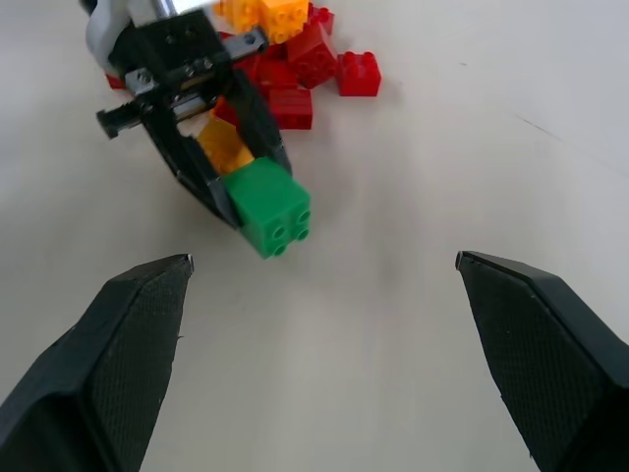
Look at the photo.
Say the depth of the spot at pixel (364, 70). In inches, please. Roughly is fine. 11
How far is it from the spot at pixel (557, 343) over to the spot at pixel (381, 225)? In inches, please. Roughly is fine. 7
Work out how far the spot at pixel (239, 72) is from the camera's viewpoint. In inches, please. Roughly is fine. 8
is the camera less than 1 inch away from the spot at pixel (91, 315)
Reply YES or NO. NO.
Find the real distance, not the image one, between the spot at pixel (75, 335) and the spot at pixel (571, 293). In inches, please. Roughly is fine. 3
